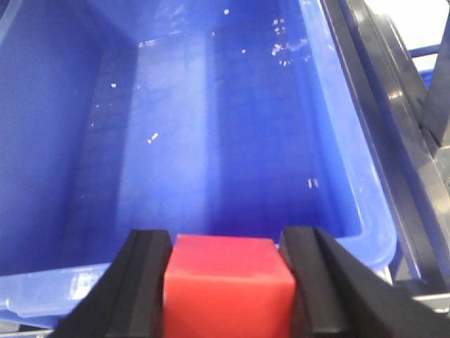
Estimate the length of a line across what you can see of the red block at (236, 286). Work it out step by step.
Real span: about 3.1 cm
Opposite edges: (164, 286), (294, 286)
Span in pixels = 294 - 164 = 130 px
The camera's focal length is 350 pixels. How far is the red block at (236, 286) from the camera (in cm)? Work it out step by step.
Depth = focal length * real span / span in pixels = 350 * 3.1 / 130 = 8.3 cm
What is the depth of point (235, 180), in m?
0.426
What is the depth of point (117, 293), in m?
0.076
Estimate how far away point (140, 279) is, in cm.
8.2
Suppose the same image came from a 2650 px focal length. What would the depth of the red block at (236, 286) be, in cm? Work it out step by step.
Depth = focal length * real span / span in pixels = 2650 * 3.1 / 130 = 63.2 cm
